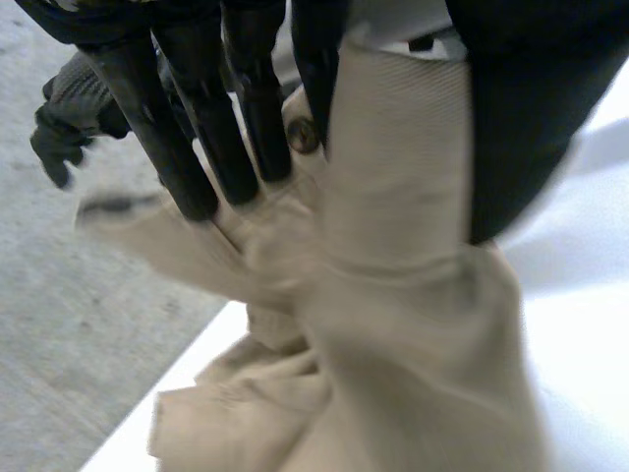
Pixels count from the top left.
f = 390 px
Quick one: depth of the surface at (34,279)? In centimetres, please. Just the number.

58.4

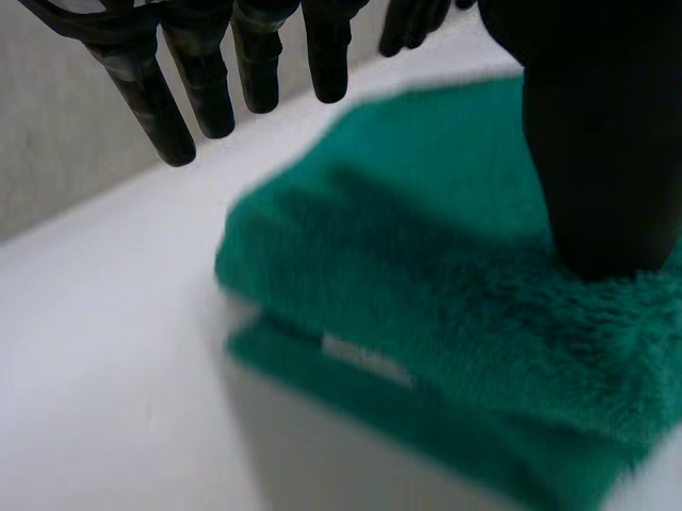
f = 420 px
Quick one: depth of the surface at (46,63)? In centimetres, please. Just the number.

52.5

